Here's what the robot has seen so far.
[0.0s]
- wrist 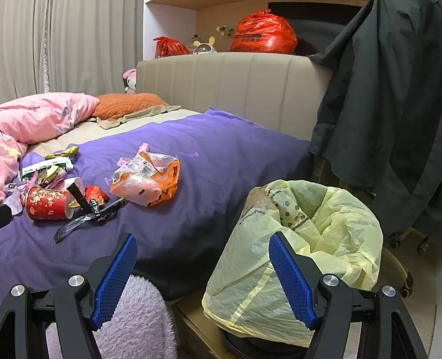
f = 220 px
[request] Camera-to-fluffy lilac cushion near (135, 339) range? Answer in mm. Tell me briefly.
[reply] Roughly 199 mm.
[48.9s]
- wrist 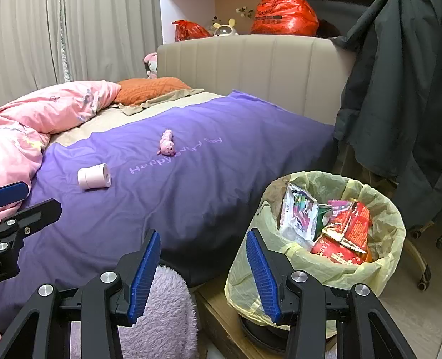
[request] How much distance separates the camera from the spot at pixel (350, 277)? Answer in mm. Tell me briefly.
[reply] I'd say 192 mm.
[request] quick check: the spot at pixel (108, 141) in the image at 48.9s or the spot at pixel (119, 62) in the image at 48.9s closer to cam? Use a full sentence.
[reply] The spot at pixel (108, 141) in the image at 48.9s is nearer the lens.
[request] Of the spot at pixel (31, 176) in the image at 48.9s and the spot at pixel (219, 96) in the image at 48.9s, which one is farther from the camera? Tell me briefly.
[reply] Probably the spot at pixel (219, 96) in the image at 48.9s.
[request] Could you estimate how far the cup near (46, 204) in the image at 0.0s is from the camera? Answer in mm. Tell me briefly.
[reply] Close to 298 mm.
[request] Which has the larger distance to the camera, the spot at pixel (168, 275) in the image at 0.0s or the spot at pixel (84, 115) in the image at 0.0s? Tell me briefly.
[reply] the spot at pixel (84, 115) in the image at 0.0s
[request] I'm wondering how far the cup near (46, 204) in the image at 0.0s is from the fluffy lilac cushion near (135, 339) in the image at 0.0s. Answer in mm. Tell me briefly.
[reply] Straight line: 273 mm.
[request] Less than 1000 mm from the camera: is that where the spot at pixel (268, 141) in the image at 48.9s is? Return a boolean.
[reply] true
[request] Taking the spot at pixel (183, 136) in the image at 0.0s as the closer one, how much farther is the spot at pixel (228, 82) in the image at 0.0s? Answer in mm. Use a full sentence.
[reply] The spot at pixel (228, 82) in the image at 0.0s sits 251 mm further back.
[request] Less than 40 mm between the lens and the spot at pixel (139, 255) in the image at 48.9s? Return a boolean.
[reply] false
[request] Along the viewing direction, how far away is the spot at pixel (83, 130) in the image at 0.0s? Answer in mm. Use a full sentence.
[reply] The camera is 865 mm from the spot at pixel (83, 130) in the image at 0.0s.
